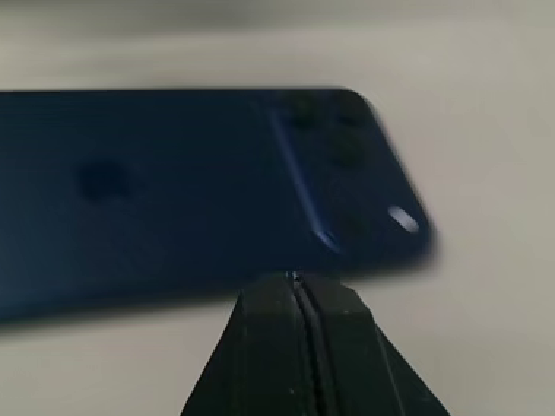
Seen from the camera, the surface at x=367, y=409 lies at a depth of 6cm.
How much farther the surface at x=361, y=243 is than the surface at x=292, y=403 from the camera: 13cm.
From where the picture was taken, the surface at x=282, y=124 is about 21cm away.
